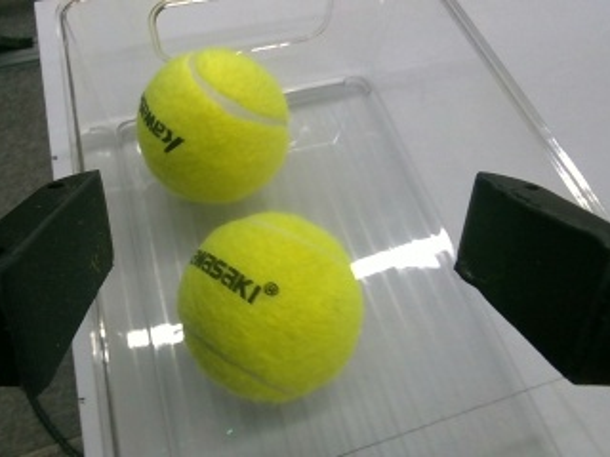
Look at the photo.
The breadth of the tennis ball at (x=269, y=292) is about 6.0 centimetres.
